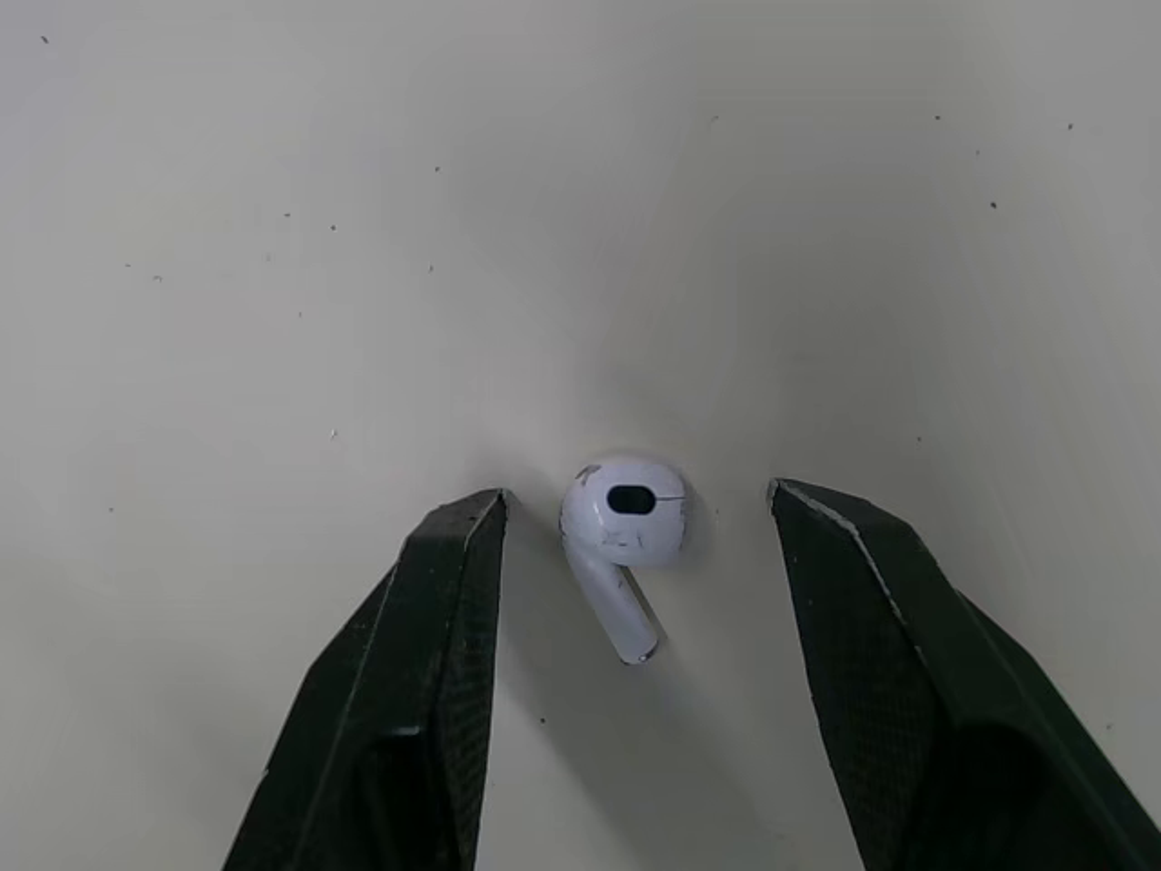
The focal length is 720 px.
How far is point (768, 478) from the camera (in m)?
0.10
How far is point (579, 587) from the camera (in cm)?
10.4
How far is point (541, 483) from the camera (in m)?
0.10
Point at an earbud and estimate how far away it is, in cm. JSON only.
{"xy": [623, 512], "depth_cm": 9.7}
